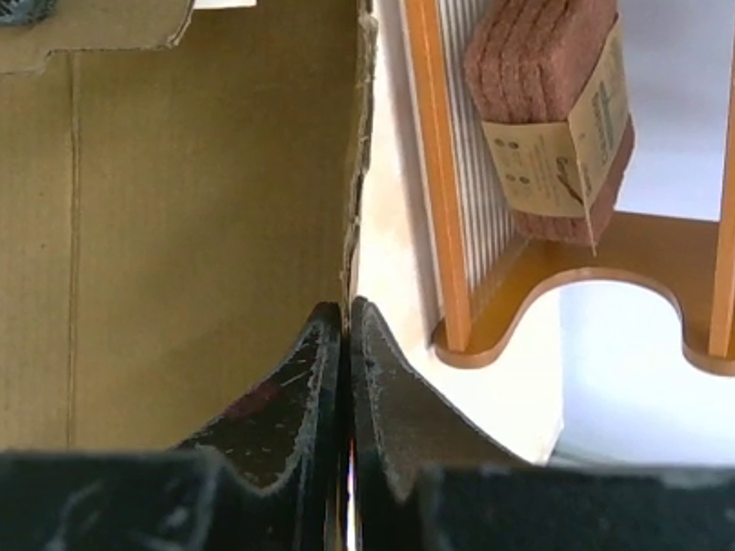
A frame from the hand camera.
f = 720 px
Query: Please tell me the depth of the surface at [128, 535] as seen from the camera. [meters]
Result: 0.032 m
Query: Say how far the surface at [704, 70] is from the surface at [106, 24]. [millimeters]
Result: 515 mm
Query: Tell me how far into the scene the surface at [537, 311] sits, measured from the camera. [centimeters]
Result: 62.9 cm
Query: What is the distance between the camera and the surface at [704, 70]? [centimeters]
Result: 51.8 cm
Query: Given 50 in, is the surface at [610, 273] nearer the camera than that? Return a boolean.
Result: True
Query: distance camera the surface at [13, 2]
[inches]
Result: 4.4 in
